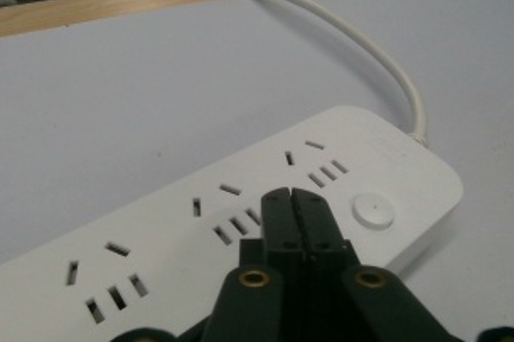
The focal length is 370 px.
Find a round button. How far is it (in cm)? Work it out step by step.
Location: (371, 208)
Edge pixels: (352, 207), (393, 215)
Span in the image = √((393 − 352)² + (215 − 207)²) = 42 px
Actual span ≈ 1.4 cm
Depth = focal length × actual span ÷ span in the image = 370 × 1.4 ÷ 42 = 12.3 cm
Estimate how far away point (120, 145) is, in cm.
18.0
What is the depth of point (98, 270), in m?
0.104
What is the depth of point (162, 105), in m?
0.201
